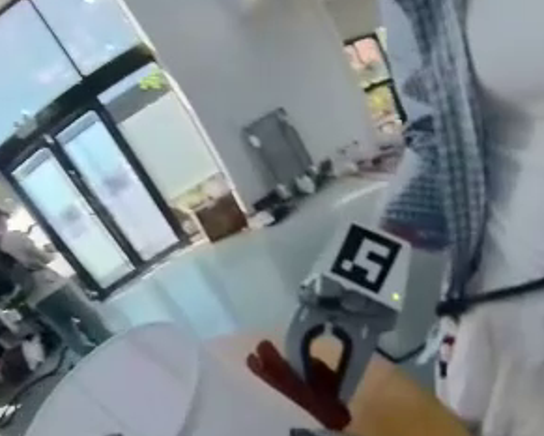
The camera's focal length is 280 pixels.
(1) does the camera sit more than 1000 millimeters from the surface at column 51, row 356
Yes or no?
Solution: yes
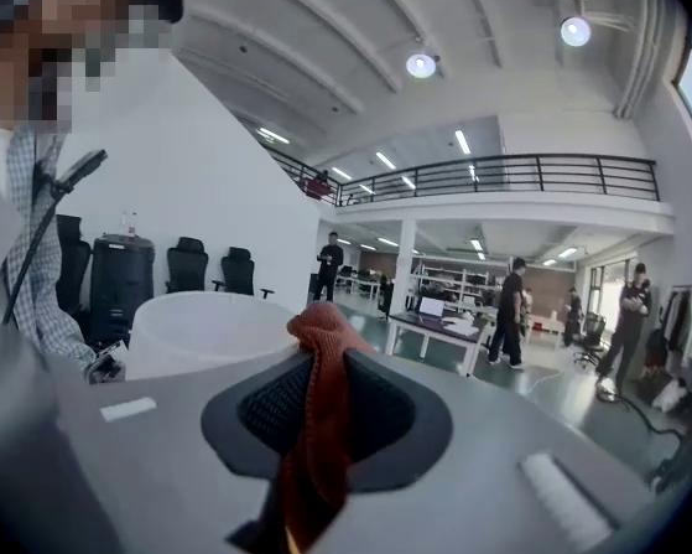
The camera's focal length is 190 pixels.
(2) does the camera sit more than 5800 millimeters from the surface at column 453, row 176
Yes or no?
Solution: no
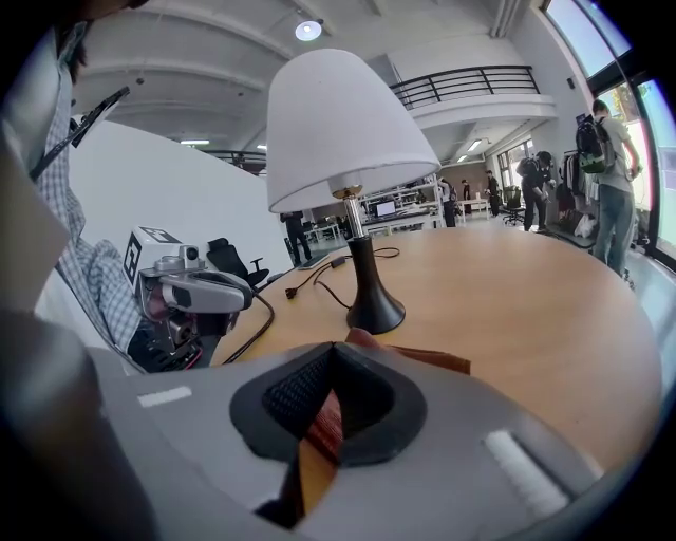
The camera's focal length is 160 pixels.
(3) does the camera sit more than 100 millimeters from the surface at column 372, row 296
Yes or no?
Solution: yes
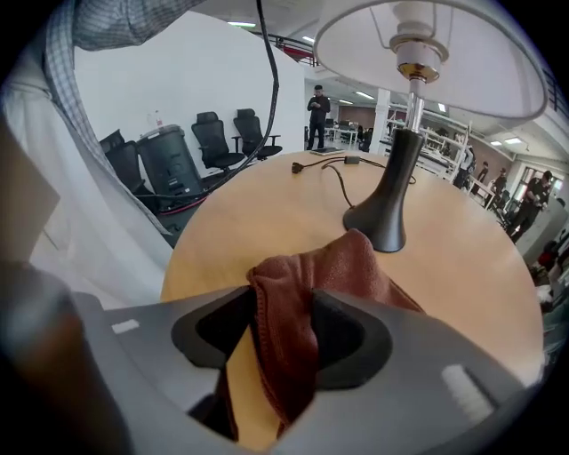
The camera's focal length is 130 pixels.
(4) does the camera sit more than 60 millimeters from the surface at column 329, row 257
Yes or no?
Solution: yes
